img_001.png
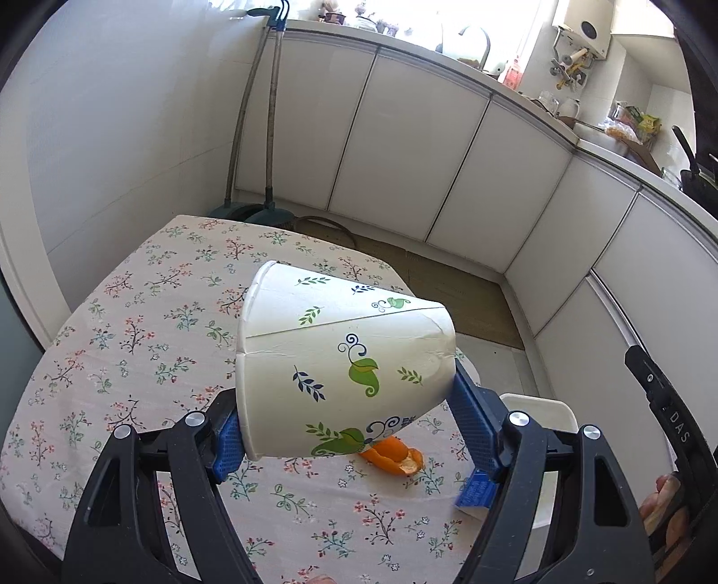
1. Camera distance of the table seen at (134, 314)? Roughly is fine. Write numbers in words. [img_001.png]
eleven inches
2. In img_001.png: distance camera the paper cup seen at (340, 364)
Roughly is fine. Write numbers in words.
four inches
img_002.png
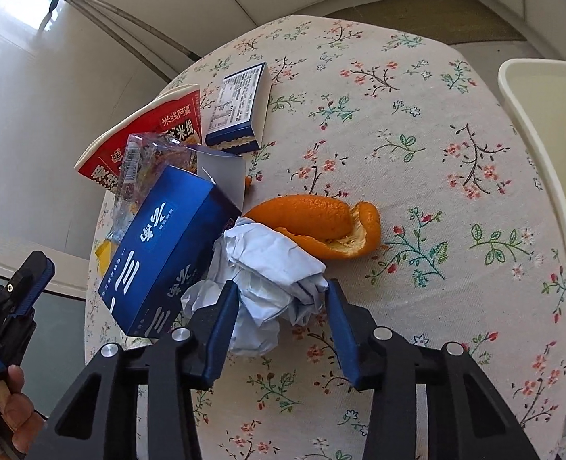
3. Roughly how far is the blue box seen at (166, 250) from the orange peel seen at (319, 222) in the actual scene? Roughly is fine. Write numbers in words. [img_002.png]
three inches
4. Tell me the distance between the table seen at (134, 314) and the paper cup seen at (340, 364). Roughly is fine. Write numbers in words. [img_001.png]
fourteen inches
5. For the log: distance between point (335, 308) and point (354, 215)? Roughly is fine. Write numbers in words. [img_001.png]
thirty-nine inches
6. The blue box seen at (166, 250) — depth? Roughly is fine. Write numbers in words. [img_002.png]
five inches
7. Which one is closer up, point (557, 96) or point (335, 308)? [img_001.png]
point (335, 308)
